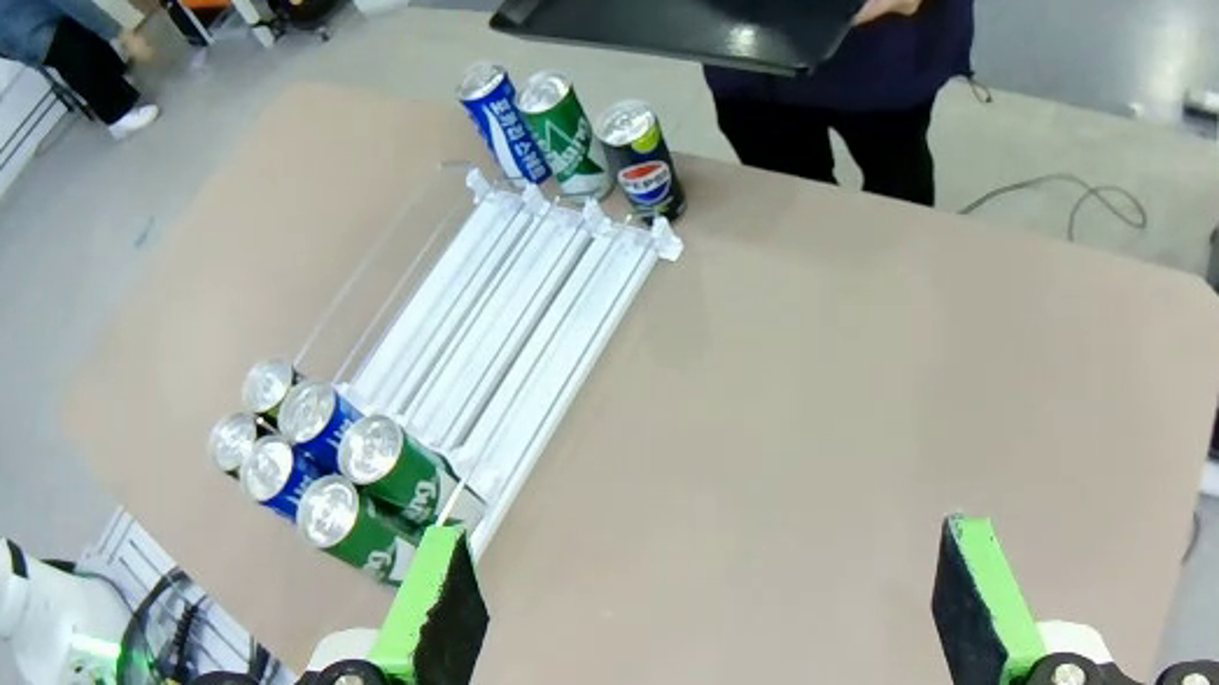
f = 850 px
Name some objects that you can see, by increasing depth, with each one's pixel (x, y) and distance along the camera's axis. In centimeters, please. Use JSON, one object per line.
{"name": "green soda can", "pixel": [332, 516], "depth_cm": 50.7}
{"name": "blue soda can", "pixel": [276, 476], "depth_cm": 53.5}
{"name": "green soda can", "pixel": [404, 476], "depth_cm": 53.5}
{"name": "blue soda can", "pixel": [313, 418], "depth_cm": 55.5}
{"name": "black soda can", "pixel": [642, 164], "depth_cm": 70.6}
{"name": "white can rack", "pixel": [483, 343], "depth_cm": 73.4}
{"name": "green soda can", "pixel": [567, 140], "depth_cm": 74.1}
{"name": "blue soda can", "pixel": [488, 94], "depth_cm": 74.6}

